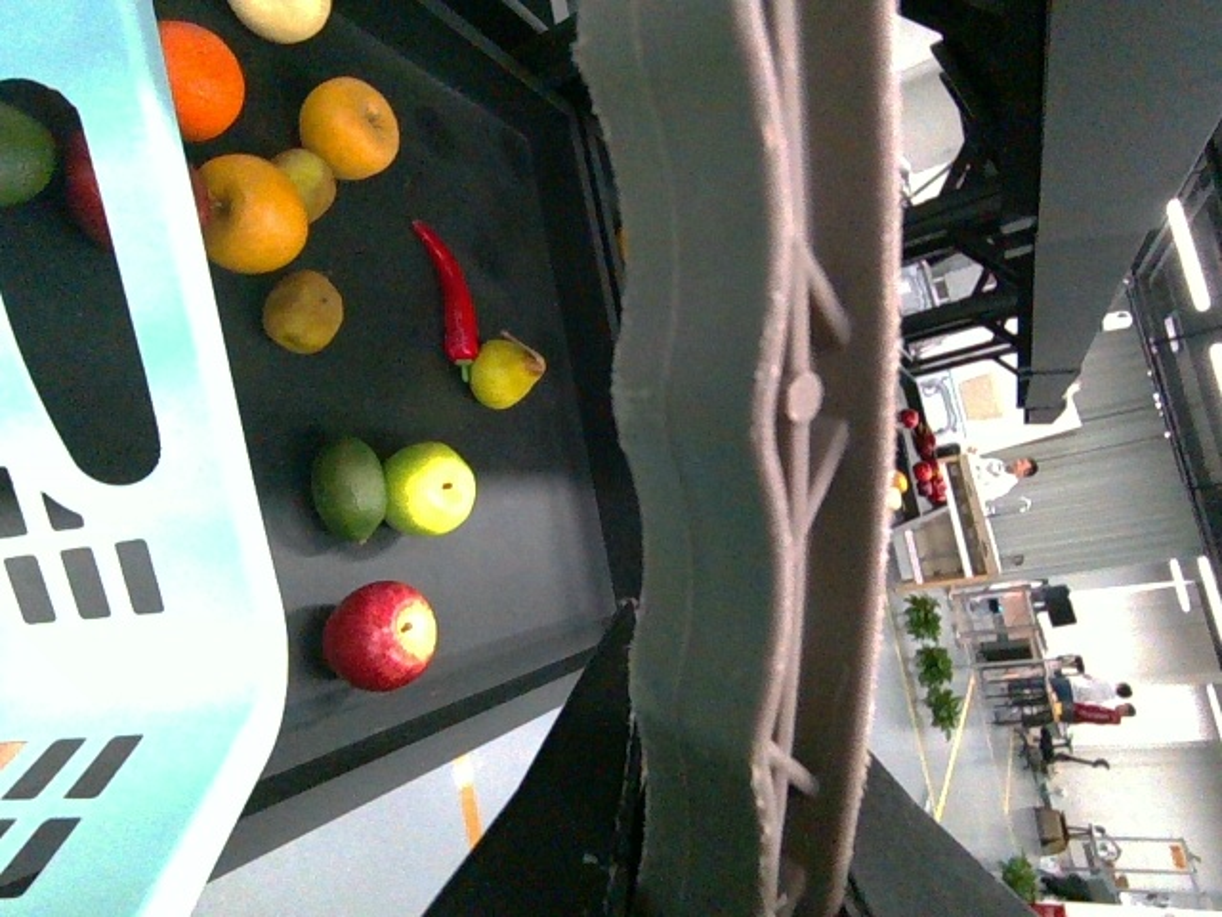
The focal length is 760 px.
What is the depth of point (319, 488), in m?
0.560
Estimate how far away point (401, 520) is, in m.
0.612
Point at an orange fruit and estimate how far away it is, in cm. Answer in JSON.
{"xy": [256, 230], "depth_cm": 51.5}
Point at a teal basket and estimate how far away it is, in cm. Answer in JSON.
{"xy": [142, 692], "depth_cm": 23.0}
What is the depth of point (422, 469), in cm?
61.0
